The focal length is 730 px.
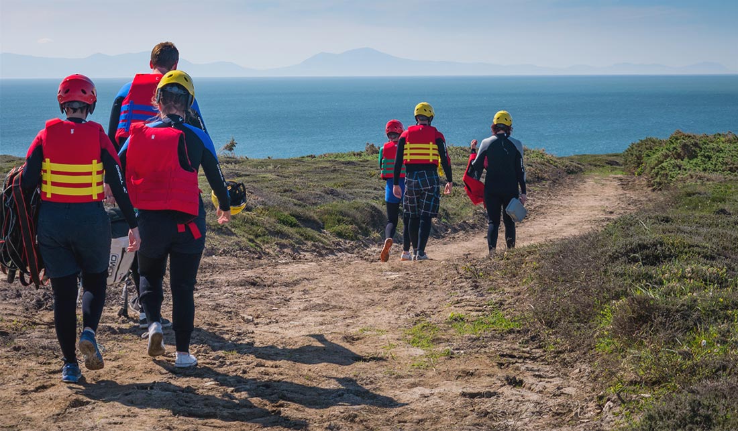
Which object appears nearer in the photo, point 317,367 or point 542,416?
point 542,416

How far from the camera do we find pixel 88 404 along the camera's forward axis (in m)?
5.22

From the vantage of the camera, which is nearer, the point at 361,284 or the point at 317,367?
the point at 317,367

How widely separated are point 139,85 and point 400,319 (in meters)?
3.79

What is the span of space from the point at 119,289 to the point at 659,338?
20.6ft

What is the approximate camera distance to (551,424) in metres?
5.21

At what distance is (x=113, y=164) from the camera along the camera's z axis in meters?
5.71

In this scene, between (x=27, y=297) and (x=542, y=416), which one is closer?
(x=542, y=416)

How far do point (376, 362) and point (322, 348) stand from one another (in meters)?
0.70

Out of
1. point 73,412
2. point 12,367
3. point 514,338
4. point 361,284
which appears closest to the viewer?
point 73,412

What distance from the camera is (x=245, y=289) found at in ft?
32.6

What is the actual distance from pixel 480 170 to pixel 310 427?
6852 millimetres

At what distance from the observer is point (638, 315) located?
6344 mm

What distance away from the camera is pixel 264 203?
51.5 feet

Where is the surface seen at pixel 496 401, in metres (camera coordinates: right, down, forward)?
(0.98, 1.44, 5.61)

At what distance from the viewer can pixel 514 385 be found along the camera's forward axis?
5980mm

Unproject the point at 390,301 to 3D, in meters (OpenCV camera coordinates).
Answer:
(0.28, 1.09, 9.16)

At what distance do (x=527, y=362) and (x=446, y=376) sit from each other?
33.2 inches

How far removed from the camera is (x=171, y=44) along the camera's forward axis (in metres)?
7.09

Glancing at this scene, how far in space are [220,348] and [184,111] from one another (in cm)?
237

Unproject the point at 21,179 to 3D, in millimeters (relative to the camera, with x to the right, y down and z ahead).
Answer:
(-2663, -275, 5566)

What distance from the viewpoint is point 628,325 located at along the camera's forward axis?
20.7 feet

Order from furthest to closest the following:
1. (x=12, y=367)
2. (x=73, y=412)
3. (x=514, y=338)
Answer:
(x=514, y=338) > (x=12, y=367) > (x=73, y=412)
